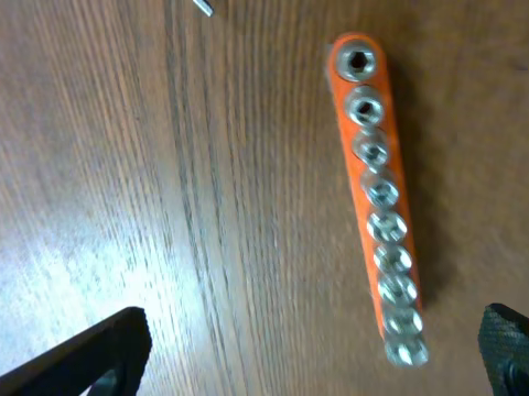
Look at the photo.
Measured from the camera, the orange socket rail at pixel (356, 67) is 10.0cm away.
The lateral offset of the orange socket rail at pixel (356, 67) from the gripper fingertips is 1.2cm right.
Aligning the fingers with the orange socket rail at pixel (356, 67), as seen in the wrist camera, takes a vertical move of 6.1cm up.
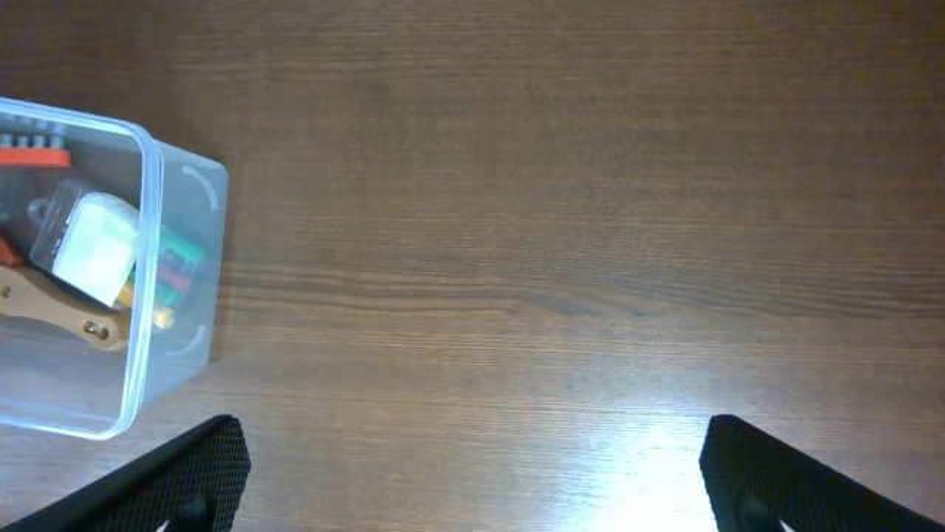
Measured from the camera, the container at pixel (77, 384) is 38.2cm away.
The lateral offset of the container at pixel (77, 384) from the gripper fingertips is 31.6cm left.
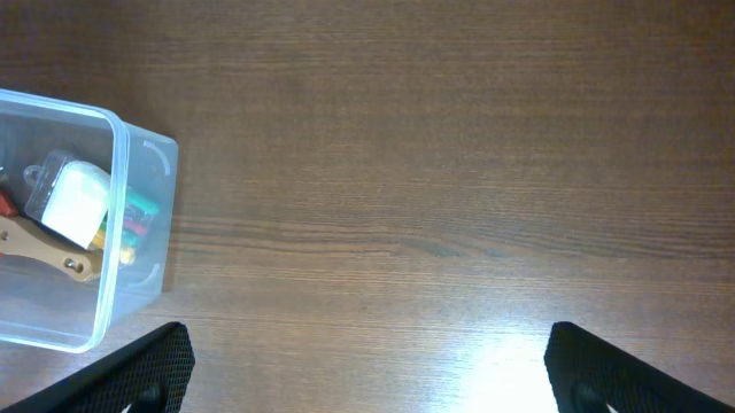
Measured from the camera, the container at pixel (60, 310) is 38.2cm away.
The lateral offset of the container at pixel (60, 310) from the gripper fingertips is 31.6cm left.
